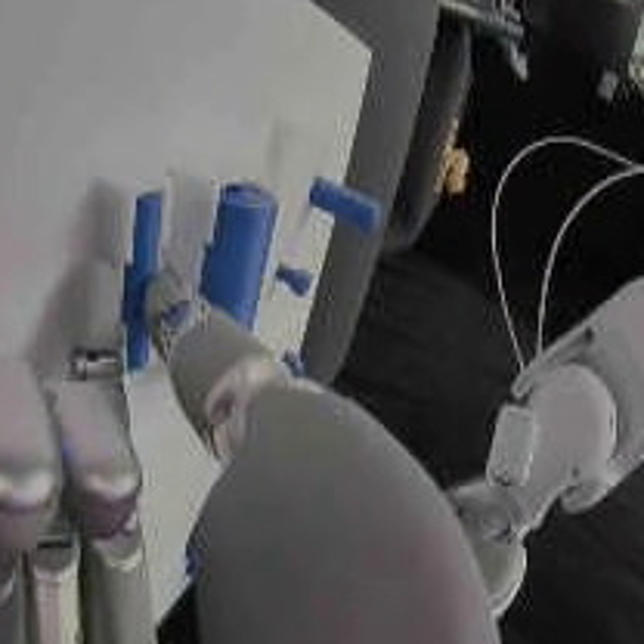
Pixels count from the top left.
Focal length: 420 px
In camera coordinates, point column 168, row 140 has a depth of 0.130m.
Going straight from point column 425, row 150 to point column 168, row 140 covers 1.408m.
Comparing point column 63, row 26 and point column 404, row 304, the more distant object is point column 404, row 304.
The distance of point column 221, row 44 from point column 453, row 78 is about 1.395m.
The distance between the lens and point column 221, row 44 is 0.142m.
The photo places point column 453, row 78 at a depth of 1.331m.
